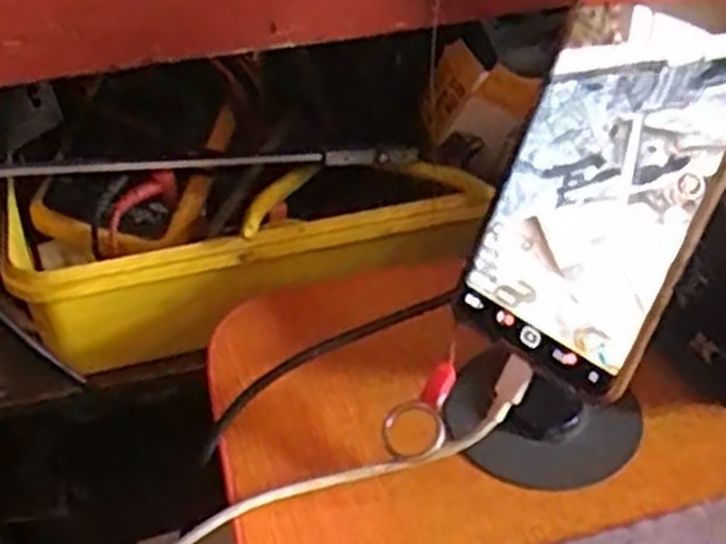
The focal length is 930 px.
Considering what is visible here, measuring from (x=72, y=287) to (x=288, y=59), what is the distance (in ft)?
0.580

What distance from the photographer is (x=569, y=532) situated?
0.354m

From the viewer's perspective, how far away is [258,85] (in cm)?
53.8

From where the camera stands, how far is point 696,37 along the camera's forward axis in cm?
30.2

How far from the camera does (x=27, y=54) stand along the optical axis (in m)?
0.361

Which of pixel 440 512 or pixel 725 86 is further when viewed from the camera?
pixel 440 512

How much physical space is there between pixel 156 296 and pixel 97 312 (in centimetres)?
3.0

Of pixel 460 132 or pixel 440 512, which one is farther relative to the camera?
pixel 460 132

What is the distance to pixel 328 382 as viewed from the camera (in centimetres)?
41.4

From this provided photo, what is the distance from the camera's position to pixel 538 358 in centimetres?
34.5

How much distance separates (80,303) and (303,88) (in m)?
0.180

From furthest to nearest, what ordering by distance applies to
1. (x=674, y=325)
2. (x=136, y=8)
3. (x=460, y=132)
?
(x=460, y=132) → (x=674, y=325) → (x=136, y=8)

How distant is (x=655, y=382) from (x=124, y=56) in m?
0.263

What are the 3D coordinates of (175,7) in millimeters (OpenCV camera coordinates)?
(-74, -104, 367)

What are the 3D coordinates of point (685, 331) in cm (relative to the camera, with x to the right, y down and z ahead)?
(13.8, 2.6, 39.7)

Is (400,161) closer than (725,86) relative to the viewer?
No

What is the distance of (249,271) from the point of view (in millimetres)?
485

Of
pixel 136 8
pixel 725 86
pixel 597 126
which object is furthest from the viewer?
pixel 136 8

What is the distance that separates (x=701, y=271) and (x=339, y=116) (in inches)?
10.18

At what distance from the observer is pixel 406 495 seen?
1.215 feet

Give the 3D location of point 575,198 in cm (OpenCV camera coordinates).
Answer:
(7.7, -2.7, 33.2)

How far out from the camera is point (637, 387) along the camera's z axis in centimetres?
40.2

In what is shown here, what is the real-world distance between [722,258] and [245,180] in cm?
28.1
